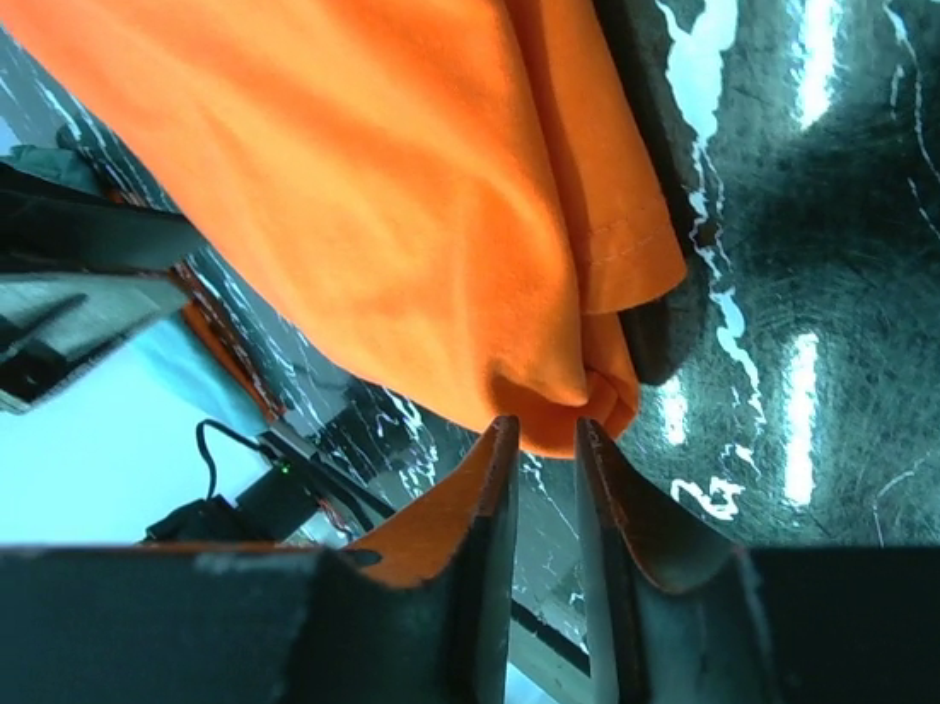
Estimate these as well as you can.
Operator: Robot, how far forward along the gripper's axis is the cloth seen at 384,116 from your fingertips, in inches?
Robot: 1.5
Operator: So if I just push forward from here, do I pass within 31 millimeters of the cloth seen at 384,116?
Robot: No.
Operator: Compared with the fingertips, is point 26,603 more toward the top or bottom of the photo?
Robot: Bottom.
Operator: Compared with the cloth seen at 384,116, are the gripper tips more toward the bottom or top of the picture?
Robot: Bottom.
